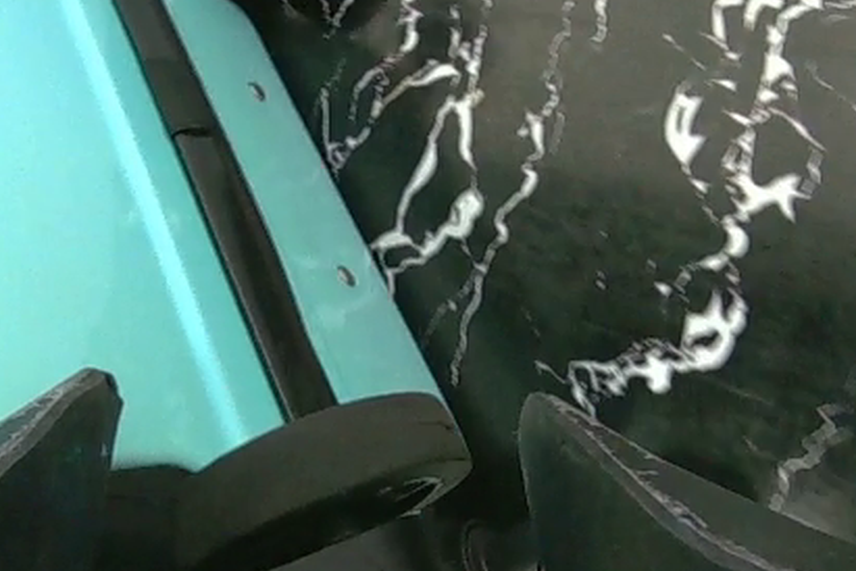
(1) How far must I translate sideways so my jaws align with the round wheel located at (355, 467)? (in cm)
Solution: Probably 0.6 cm right.
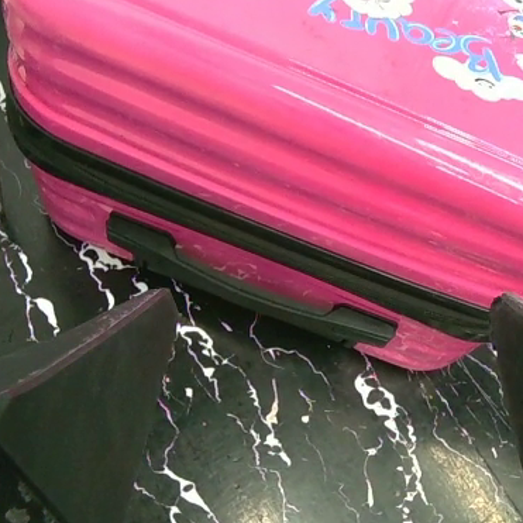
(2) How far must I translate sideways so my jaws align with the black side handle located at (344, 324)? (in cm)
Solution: Probably 0.7 cm right.
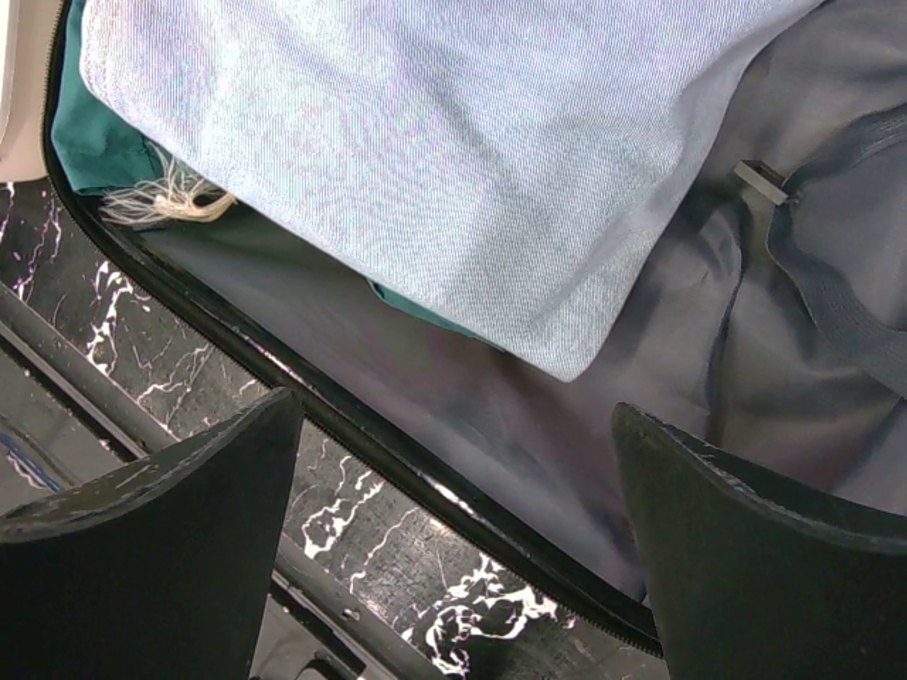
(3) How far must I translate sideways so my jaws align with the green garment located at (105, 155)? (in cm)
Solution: Probably 16.6 cm left.
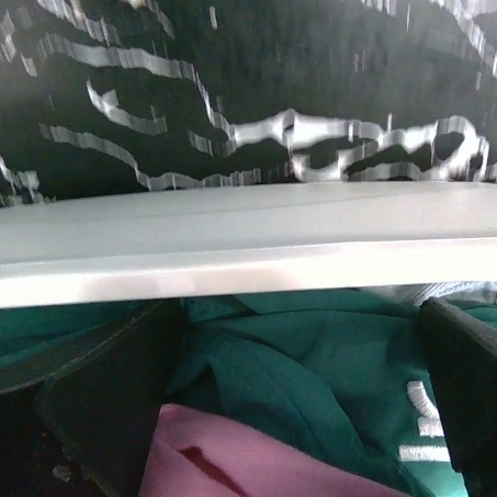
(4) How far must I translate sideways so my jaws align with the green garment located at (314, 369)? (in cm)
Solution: Probably 0.6 cm right.
